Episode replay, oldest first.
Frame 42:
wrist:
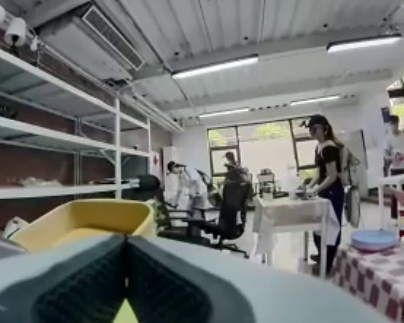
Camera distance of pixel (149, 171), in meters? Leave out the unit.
3.48
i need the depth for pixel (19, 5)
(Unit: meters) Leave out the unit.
1.48
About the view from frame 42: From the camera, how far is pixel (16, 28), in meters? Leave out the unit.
1.03
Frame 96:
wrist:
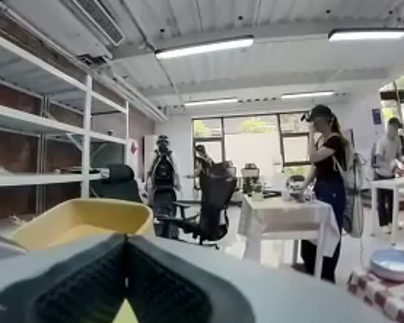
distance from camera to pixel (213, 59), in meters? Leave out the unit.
3.93
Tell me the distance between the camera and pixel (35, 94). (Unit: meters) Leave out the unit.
1.86
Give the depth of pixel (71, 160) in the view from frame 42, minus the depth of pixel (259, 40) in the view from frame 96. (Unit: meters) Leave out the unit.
-0.46
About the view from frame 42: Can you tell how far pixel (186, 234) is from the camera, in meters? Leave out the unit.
2.55
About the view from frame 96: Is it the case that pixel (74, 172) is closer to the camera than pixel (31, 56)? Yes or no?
no
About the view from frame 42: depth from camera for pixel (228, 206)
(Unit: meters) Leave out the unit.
2.91
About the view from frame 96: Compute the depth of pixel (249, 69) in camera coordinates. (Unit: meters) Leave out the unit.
4.57
